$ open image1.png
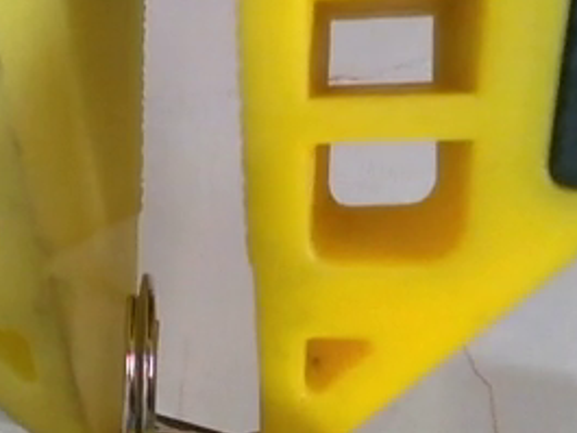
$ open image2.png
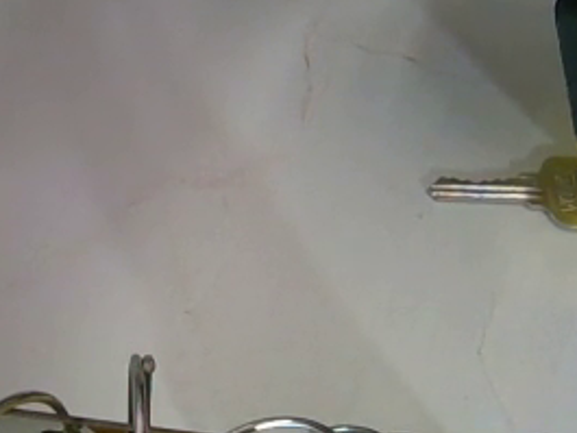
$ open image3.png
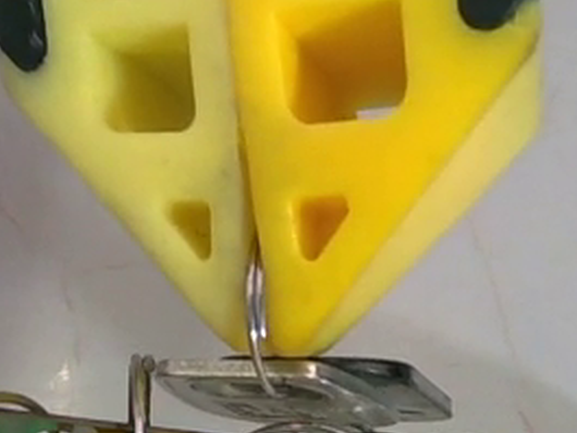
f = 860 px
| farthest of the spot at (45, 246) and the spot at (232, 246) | the spot at (45, 246) |
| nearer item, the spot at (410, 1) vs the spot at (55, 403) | the spot at (410, 1) |
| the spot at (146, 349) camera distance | 10.7 inches |
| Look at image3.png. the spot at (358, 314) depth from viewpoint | 3.4 inches |
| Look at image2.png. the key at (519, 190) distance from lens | 10.7 inches |
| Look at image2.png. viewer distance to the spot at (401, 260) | 10.2 inches |
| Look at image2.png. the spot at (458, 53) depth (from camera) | 11.8 inches |
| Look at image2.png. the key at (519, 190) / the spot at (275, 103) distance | 3.1 inches |
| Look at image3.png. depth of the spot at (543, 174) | 10.9 inches |
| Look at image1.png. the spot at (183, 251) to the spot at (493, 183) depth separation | 6.1 inches |
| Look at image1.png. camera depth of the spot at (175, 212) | 8.7 inches |
